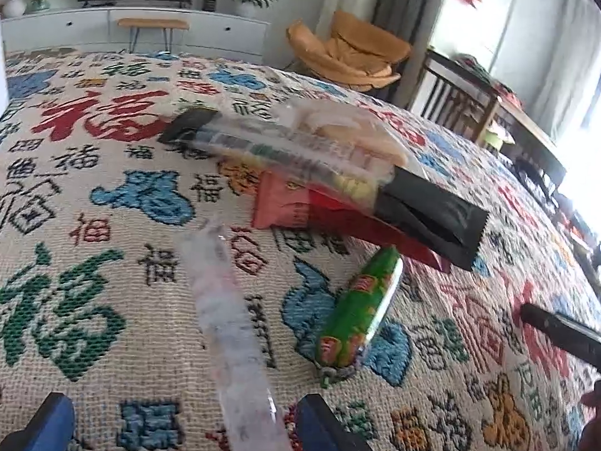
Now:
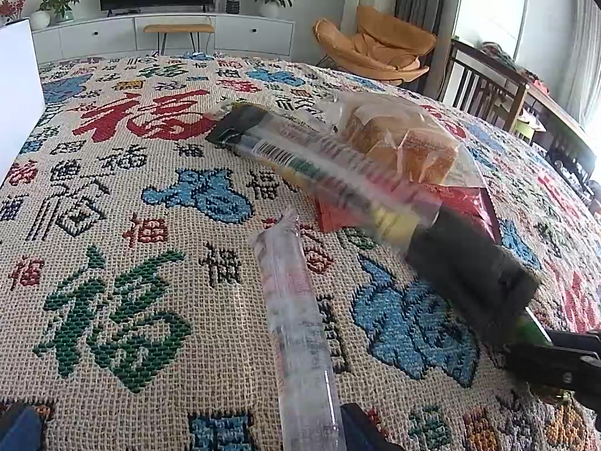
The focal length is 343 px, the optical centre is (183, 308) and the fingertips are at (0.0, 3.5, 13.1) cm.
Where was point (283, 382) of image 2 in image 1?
[221, 375]
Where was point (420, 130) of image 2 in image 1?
[368, 139]
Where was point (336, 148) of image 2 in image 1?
[285, 152]
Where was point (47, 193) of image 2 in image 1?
[3, 190]
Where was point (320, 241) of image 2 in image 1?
[256, 244]
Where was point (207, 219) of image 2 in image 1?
[149, 220]
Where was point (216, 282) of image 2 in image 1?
[152, 280]
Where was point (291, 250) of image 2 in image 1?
[224, 252]
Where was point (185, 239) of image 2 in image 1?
[126, 239]
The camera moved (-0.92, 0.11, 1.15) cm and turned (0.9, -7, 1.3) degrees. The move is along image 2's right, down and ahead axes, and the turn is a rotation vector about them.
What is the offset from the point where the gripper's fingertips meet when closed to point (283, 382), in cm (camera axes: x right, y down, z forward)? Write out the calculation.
Match in image 1: (221, 375)
Lens distortion: too large to triangulate
Depth ≈ 11.6 cm
Right of the camera ≈ 3.5 cm
Down from the camera ≈ 2.6 cm
Offset = (right, down, depth) − fingertips = (3.5, 2.6, 11.6) − (0.0, 3.5, 13.1) = (3.5, -0.9, -1.5) cm
Between the fingers? maybe
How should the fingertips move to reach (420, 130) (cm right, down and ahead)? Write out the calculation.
Match in image 1: (368, 139)
Lens distortion: too large to triangulate
Depth ≈ 16.0 cm
Right of the camera ≈ 15.4 cm
Down from the camera ≈ -11.5 cm
Offset = (right, down, depth) − fingertips = (15.4, -11.5, 16.0) − (0.0, 3.5, 13.1) = (15.4, -15.0, 2.9) cm
Between the fingers? no
